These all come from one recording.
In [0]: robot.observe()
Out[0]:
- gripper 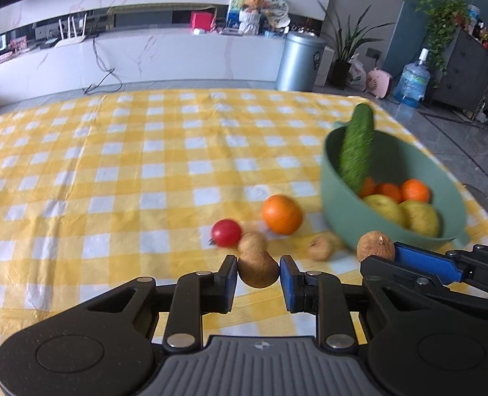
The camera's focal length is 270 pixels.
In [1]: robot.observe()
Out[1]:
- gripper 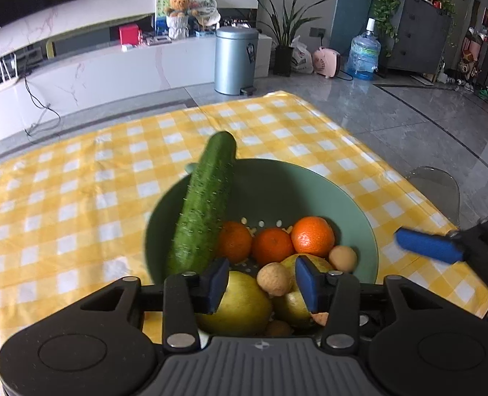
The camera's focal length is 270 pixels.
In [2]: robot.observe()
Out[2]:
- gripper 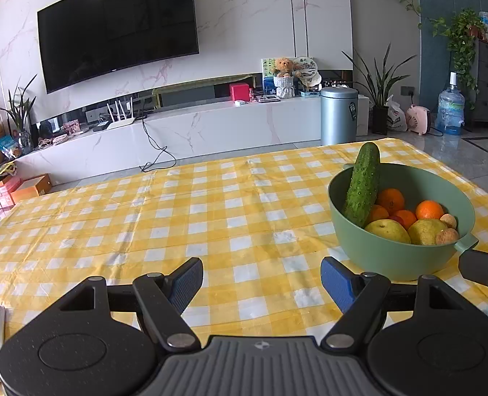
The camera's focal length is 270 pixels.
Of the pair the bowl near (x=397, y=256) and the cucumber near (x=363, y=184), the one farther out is the cucumber.
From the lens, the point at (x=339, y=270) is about 116mm away.
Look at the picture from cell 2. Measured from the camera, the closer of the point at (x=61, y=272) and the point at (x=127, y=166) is the point at (x=61, y=272).
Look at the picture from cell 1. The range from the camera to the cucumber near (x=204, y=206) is 222mm.
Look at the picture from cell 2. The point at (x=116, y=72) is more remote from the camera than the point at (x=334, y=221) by 1383mm.
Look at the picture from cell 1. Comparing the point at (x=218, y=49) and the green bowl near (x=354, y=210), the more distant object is the point at (x=218, y=49).
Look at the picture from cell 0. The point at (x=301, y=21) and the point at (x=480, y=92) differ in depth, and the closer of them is the point at (x=301, y=21).
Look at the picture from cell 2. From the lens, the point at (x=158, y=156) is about 1787mm away.
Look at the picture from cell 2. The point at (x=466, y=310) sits 58mm from the camera.
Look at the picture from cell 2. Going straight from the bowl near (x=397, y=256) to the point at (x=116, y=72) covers 2063mm.
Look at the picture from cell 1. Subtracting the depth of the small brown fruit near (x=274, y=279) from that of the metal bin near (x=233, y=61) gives 1218mm.
